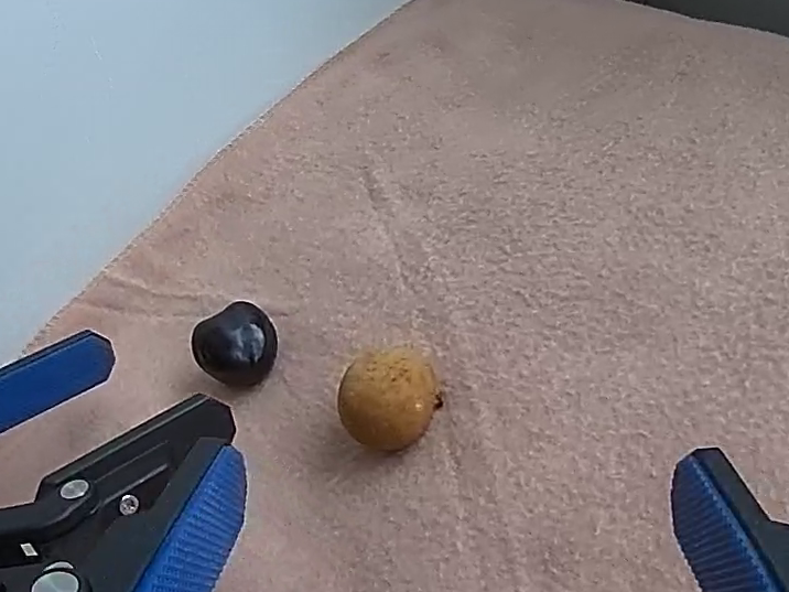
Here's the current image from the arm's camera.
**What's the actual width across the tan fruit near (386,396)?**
3 centimetres.

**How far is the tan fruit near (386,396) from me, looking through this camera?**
17 centimetres.

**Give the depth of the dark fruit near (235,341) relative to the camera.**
21 centimetres.

